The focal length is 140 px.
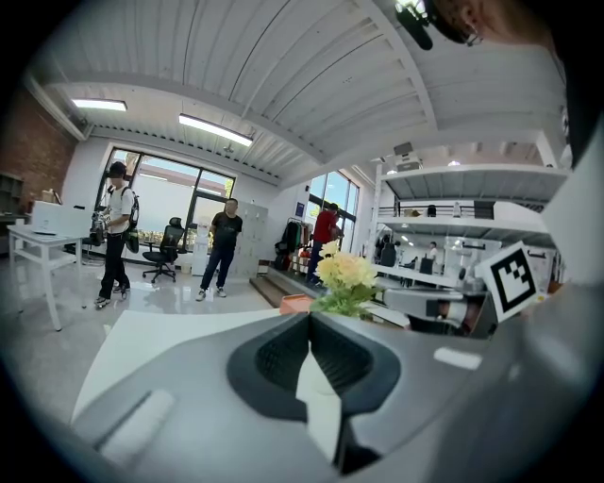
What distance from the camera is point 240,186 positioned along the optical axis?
133.38 inches

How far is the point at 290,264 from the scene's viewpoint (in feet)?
11.811

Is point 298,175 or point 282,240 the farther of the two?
point 282,240

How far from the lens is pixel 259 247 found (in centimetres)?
337.1

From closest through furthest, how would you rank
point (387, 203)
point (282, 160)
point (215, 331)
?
point (215, 331), point (282, 160), point (387, 203)

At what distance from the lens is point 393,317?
3.042 feet

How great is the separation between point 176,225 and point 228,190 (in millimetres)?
1679

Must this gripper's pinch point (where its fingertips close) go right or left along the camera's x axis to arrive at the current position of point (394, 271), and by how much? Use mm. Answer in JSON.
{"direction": "right", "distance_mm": 694}

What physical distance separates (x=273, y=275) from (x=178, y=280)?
201.5 cm

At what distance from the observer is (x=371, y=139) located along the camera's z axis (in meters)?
1.783

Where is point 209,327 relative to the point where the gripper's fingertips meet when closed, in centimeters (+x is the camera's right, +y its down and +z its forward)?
(-32.7, 23.6, 27.3)

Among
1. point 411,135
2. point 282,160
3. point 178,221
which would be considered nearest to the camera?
point 411,135

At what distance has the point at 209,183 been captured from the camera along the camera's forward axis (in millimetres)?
3085

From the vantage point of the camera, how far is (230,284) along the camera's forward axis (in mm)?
2620

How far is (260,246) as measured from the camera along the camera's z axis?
3.407m

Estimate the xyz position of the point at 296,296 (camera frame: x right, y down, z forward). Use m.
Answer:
(-0.041, 0.268, 0.667)

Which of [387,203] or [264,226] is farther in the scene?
[387,203]

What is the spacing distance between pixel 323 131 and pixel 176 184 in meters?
3.446

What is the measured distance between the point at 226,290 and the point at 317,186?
449.6cm

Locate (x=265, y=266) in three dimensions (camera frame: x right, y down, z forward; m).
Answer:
(-1.098, 0.687, 3.847)

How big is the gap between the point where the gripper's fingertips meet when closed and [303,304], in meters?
0.549

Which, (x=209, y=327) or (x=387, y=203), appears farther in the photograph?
(x=387, y=203)

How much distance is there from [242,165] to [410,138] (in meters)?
3.566

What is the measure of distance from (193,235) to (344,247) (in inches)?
217.83

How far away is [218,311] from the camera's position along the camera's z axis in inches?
63.56

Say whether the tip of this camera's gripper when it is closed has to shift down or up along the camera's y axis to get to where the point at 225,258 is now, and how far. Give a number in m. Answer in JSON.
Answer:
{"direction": "down", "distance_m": 0.219}

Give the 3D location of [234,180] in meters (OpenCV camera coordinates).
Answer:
(-1.896, -1.651, 3.424)
